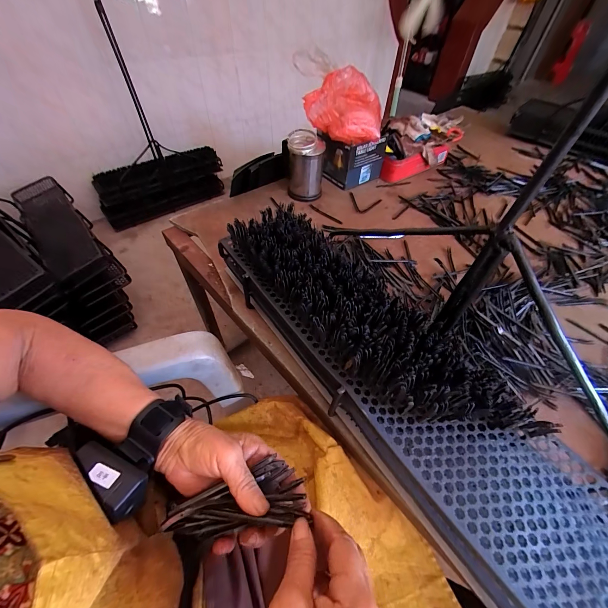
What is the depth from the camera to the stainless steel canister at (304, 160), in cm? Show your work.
Edges: (306, 128), (306, 201)
Physical span across the view ≈ 16.7 cm
Span in pixels = 201 - 128 = 73 px
Focal length ≈ 280 px
Depth = focal length * physical span / span in pixels = 280 * 16.7 / 73 = 64.1 cm
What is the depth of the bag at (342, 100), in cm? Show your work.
Edges: (349, 65), (349, 145)
Physical span across the view ≈ 18.1 cm
Span in pixels = 145 - 65 = 80 px
Depth = focal length * physical span / span in pixels = 280 * 18.1 / 80 = 63.4 cm
